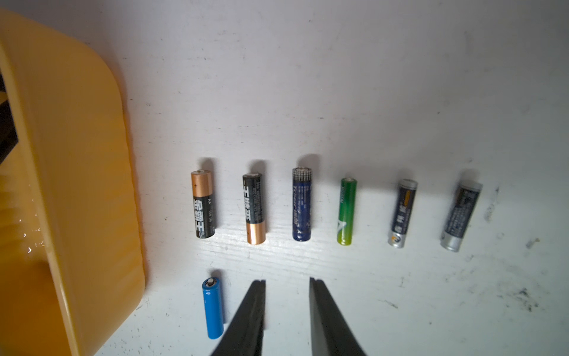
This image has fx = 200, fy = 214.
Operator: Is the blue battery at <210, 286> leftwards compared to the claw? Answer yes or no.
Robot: Yes
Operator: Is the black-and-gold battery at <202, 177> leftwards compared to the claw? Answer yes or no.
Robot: Yes
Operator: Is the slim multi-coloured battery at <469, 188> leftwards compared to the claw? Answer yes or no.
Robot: No
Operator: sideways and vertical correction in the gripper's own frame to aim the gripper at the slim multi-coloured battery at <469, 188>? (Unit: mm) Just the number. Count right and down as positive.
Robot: 108, -30
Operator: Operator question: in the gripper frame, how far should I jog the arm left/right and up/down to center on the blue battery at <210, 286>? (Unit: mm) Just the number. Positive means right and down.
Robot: -61, 60
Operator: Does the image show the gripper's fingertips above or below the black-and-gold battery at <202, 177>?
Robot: Below
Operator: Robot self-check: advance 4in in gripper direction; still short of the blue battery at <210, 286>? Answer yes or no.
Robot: No
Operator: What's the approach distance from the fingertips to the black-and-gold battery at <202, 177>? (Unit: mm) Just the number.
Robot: 65
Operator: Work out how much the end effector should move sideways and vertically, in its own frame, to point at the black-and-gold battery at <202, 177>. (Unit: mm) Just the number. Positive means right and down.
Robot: -59, -24
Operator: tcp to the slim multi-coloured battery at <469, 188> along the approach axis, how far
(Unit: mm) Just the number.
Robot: 40
